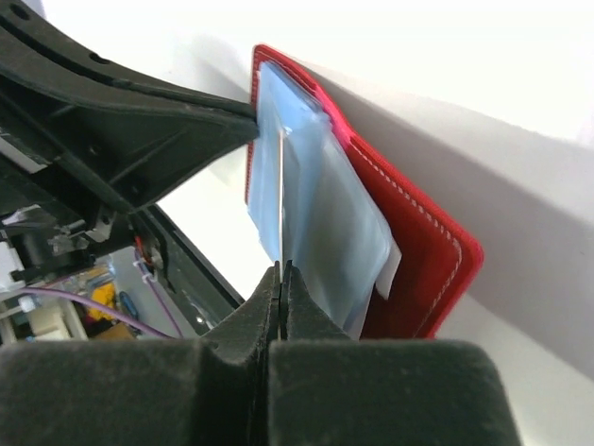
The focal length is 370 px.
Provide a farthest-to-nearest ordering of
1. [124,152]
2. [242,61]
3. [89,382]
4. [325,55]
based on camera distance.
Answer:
[242,61]
[124,152]
[325,55]
[89,382]

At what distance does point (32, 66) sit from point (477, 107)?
0.168 m

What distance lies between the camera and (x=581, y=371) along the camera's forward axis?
12.1 centimetres

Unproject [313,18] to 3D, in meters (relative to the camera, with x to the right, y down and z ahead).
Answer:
(0.007, -0.087, 0.156)

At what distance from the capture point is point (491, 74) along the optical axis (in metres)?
0.111

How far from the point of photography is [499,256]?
0.424 feet

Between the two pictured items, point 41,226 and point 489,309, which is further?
point 41,226

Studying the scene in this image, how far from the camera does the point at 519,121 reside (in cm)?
11.0

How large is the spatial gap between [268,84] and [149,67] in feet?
0.582

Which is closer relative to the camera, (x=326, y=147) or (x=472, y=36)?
(x=472, y=36)

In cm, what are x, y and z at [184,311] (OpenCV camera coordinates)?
(-14.9, 11.7, 49.0)

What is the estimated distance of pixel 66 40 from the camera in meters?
0.171

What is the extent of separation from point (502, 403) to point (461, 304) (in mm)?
129

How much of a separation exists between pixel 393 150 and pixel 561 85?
60 mm

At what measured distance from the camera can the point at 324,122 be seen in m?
0.148

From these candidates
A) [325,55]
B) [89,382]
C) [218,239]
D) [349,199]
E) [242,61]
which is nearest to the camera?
[89,382]

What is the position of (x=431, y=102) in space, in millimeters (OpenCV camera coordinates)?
(47, -42, 129)

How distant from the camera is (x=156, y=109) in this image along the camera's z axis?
0.172 metres

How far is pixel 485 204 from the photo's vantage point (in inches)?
4.99

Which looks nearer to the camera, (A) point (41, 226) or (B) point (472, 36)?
(B) point (472, 36)

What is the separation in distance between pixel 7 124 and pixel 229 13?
12.0 cm

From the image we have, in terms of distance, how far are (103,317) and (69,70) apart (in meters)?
2.695

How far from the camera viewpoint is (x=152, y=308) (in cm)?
66.3
